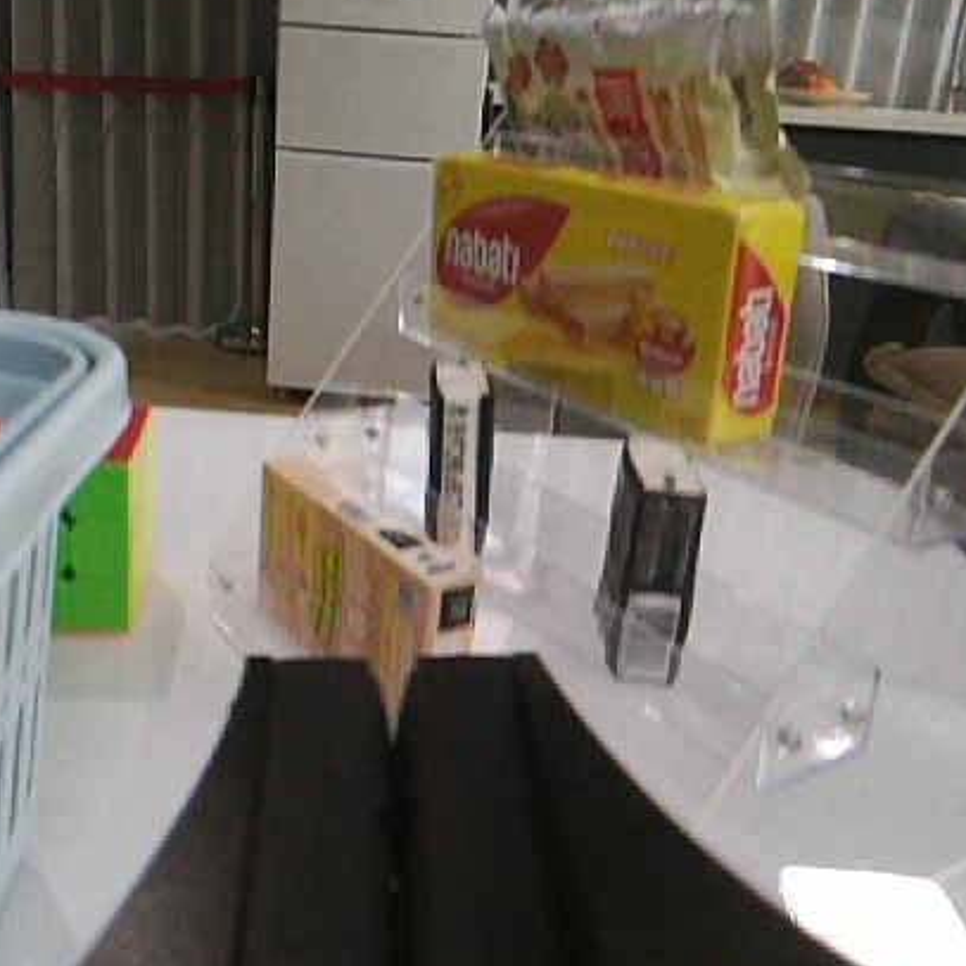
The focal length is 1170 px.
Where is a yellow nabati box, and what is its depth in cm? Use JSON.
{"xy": [630, 290], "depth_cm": 47.5}
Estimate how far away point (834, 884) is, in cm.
44.1
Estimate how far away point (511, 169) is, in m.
0.530
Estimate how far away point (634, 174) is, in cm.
53.4
